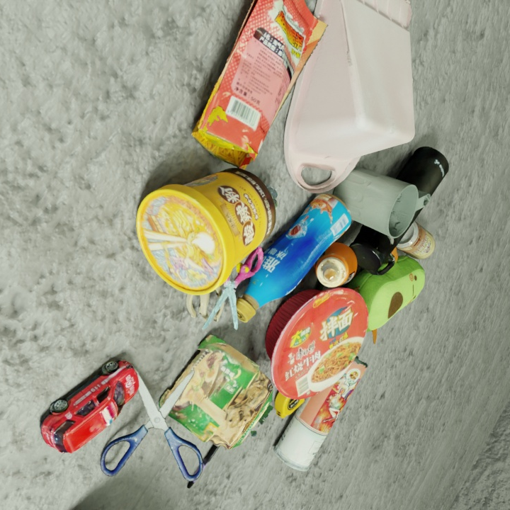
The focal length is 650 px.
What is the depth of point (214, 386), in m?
0.822
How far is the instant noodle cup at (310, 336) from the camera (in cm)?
100.4
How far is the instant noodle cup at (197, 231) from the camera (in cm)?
70.5
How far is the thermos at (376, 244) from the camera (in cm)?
107.7
